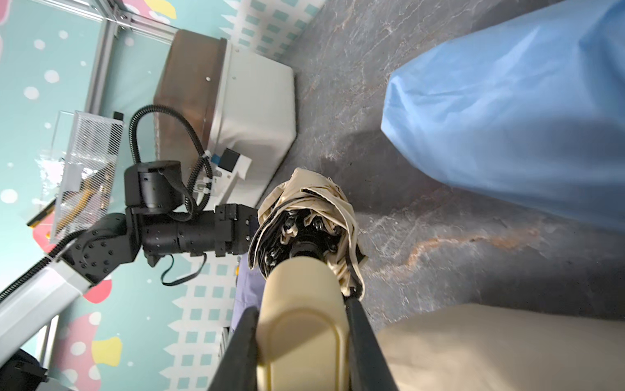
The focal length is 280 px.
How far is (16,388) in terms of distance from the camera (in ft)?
1.185

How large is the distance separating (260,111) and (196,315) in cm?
62.0

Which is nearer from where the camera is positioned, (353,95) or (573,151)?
(573,151)

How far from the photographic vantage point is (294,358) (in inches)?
2.89

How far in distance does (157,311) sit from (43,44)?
68.6 centimetres

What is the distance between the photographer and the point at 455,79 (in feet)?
0.406

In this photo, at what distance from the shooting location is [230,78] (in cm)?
43.0

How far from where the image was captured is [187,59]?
0.417 m

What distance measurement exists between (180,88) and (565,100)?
1.402 feet

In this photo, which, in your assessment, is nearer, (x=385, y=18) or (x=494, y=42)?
(x=494, y=42)

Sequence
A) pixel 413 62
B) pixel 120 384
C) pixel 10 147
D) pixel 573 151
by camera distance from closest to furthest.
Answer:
pixel 573 151 → pixel 413 62 → pixel 10 147 → pixel 120 384

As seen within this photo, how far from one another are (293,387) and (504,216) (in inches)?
5.19

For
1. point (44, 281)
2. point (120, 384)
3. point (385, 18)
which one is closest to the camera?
point (385, 18)

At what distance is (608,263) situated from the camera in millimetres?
113

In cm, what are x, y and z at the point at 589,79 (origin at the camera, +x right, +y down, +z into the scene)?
(8.1, -3.2, 8.3)

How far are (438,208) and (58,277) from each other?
0.442 m

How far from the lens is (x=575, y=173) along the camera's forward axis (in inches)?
3.65

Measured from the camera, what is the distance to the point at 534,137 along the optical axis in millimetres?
99

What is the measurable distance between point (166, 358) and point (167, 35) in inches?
32.25

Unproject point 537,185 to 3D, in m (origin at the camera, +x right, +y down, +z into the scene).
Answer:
(0.081, -0.004, 0.105)

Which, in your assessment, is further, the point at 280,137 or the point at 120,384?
the point at 120,384

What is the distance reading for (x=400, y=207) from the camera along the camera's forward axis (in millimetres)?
218

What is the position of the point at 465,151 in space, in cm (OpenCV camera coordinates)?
(6.7, -1.9, 12.5)
